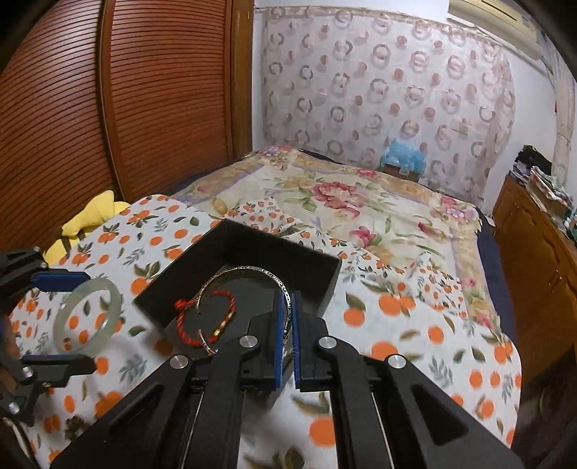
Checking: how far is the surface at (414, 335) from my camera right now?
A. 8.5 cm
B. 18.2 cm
B.
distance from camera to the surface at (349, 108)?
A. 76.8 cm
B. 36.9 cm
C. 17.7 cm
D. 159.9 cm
D.
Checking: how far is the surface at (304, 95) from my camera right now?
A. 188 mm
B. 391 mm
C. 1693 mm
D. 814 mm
C.
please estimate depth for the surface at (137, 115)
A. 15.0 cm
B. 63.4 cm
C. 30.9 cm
B.
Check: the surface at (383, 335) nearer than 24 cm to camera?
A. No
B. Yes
B.
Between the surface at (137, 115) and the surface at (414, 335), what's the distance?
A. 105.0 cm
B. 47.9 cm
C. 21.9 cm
A.
